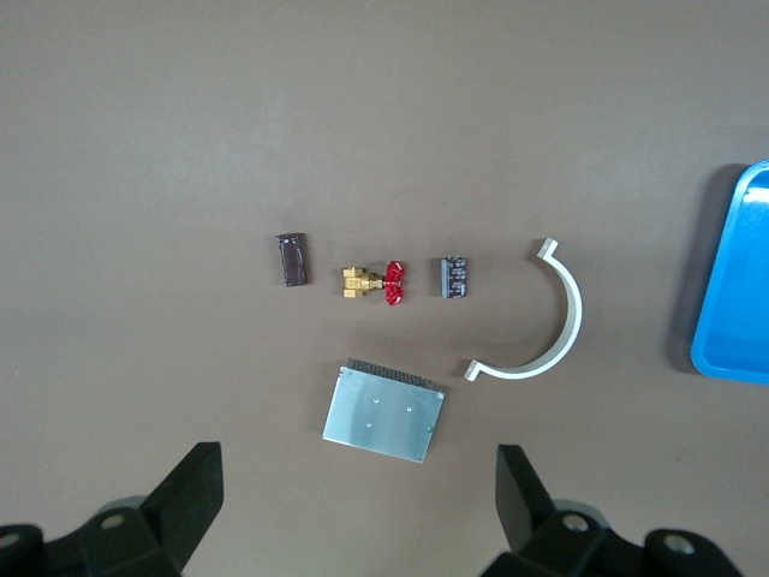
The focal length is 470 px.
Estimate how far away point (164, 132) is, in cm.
54.1
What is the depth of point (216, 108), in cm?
53.7
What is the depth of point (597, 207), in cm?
56.2
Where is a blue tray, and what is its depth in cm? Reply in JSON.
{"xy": [729, 349], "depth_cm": 59.3}
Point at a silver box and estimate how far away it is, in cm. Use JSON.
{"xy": [386, 409], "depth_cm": 56.9}
